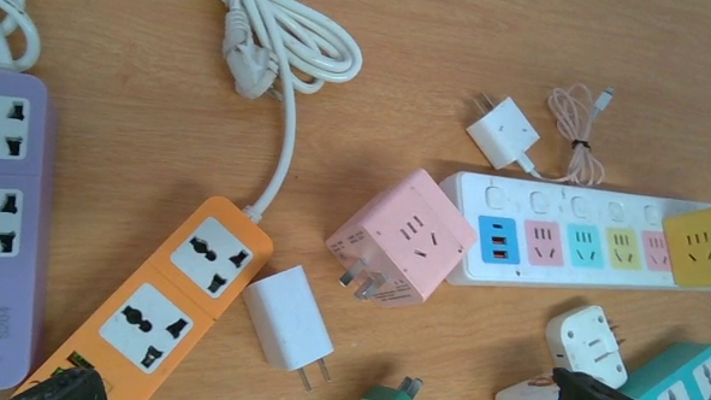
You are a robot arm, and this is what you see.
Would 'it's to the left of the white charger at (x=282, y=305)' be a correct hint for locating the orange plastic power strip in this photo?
yes
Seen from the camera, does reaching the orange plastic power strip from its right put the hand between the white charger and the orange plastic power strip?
yes
